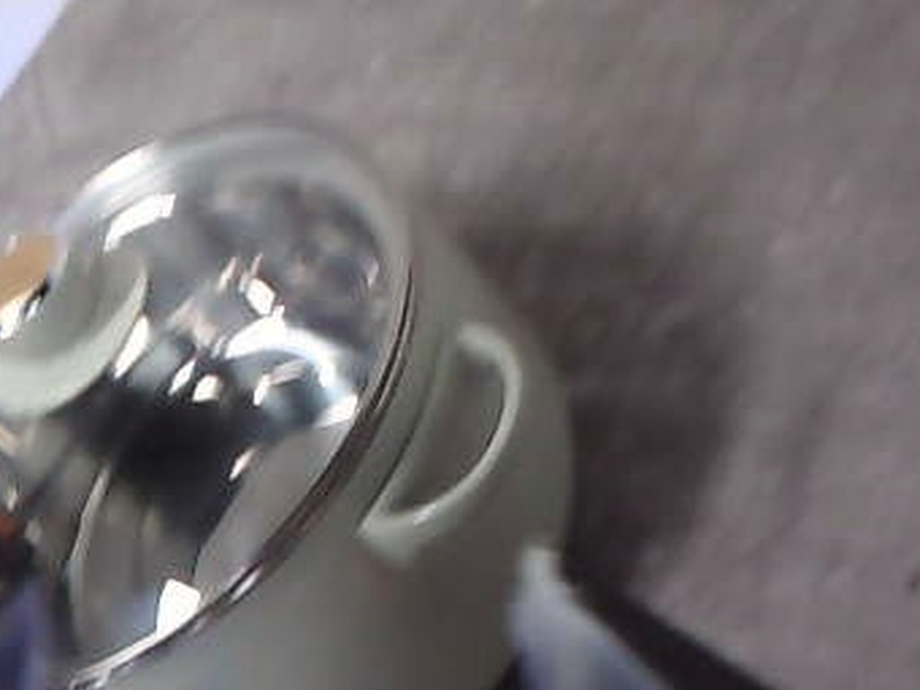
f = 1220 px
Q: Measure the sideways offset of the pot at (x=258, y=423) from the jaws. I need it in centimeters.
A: 1.0 cm left.
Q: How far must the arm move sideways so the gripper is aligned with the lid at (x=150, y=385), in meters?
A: 0.055 m left.
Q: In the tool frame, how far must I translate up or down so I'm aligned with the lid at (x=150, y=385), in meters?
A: 0.130 m down.
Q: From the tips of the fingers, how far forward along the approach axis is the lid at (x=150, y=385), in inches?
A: 13.9 in.
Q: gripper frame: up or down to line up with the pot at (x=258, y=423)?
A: Down.
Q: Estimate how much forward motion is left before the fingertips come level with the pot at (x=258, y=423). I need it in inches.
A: 14.2 in.
